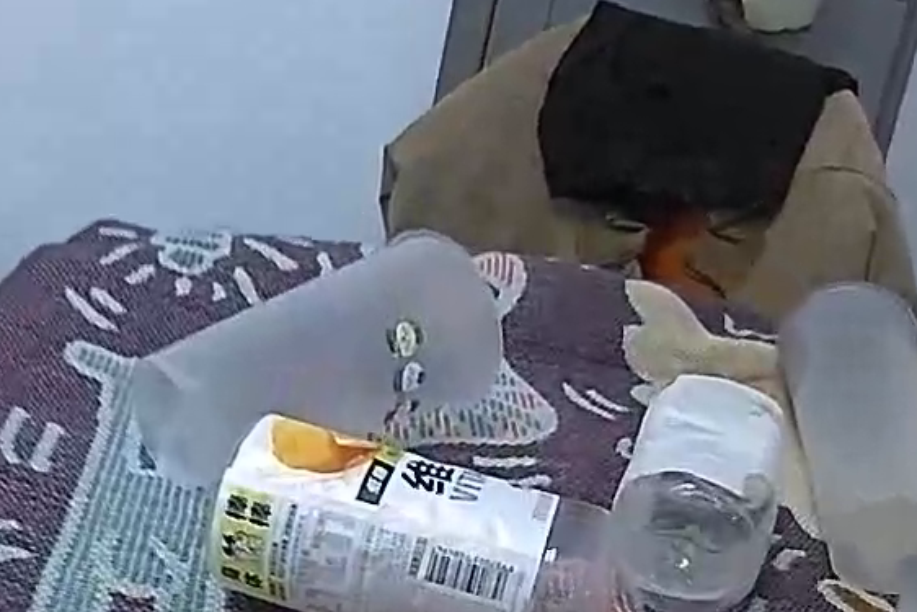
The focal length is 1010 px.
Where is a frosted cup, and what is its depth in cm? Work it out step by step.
Position in the image: (398, 332)
Edges: (139, 424), (495, 297)
Size in pixels = sqrt((495 - 139)^2 + (424 - 297)^2) = 378 px
Actual size ≈ 16.7 cm
Distance from the camera = focal length * actual size / size in pixels = 1010 * 16.7 / 378 = 44.6 cm
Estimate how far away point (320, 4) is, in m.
1.61
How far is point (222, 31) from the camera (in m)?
1.60
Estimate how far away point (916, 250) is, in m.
1.78
